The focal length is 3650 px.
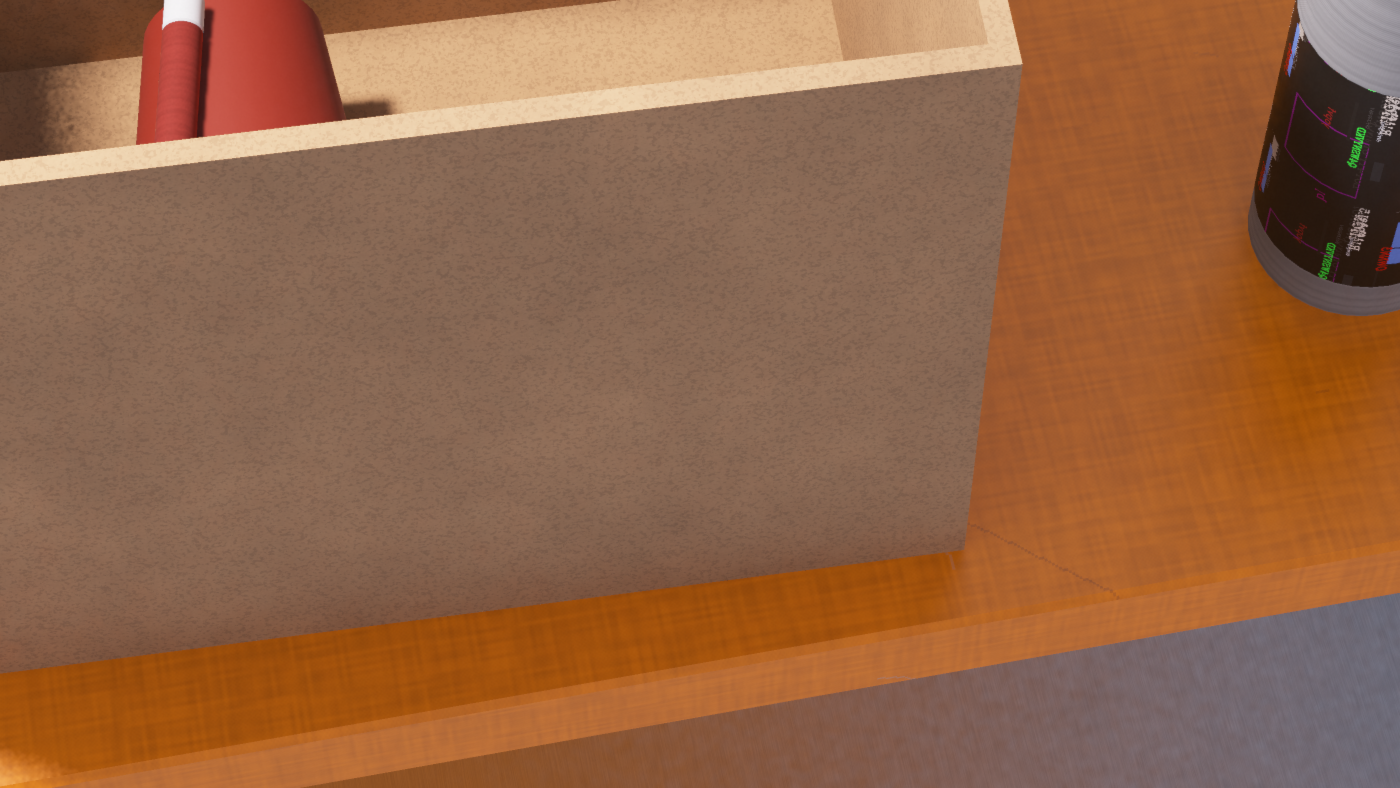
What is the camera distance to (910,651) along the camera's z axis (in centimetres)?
97.6

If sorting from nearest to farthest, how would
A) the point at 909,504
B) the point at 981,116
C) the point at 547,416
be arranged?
1. the point at 981,116
2. the point at 547,416
3. the point at 909,504

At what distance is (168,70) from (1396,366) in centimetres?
34.5

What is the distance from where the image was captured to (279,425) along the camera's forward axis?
87.5cm

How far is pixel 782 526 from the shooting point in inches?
37.54

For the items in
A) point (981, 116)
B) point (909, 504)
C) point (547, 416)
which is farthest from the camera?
point (909, 504)

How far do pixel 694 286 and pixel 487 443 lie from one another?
7.9cm

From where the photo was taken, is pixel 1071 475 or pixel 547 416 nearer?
pixel 547 416

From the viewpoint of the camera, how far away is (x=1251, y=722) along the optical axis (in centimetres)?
166.9

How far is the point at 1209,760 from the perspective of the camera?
165.9cm

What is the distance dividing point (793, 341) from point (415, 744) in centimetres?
17.0

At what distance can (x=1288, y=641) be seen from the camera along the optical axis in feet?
5.544

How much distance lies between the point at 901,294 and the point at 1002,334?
0.155 m

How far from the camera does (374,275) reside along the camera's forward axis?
0.825m

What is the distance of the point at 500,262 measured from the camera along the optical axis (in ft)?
2.716

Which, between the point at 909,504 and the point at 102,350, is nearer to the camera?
the point at 102,350

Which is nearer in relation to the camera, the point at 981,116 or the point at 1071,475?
the point at 981,116

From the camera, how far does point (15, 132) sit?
1.047m

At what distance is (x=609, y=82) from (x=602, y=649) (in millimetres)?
182

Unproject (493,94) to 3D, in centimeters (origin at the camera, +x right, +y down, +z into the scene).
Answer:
(-6.0, -8.6, 105.3)

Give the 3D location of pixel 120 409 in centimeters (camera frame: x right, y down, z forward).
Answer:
(-13.6, 0.4, 85.8)

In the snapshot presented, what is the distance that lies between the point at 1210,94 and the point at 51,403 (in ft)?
1.224

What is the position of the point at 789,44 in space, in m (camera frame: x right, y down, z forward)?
(0.026, -0.102, 1.062)
